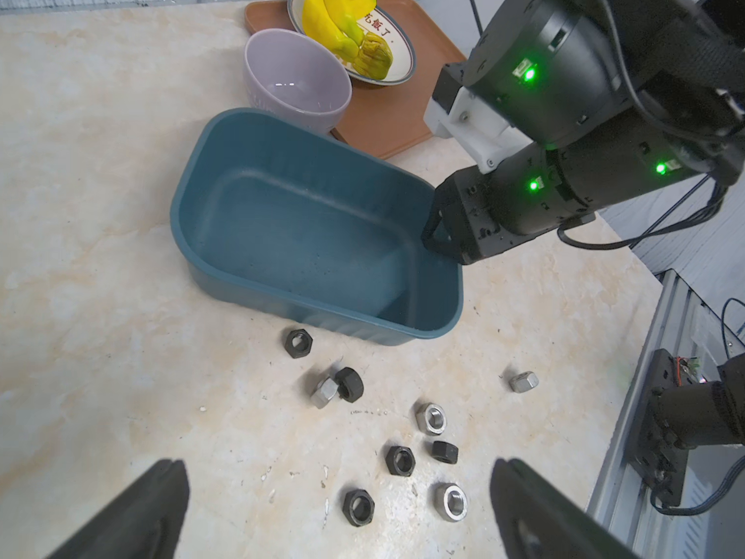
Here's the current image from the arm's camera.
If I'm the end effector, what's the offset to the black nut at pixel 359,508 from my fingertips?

2.3 cm right, then 16.8 cm down, then 8.7 cm forward

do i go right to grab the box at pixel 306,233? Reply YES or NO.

NO

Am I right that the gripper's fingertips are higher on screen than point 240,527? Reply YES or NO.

YES

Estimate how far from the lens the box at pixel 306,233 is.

33.0 cm

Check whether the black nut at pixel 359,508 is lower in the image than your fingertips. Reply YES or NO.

YES

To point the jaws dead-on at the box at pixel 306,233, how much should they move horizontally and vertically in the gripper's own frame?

2.2 cm left, then 2.3 cm down

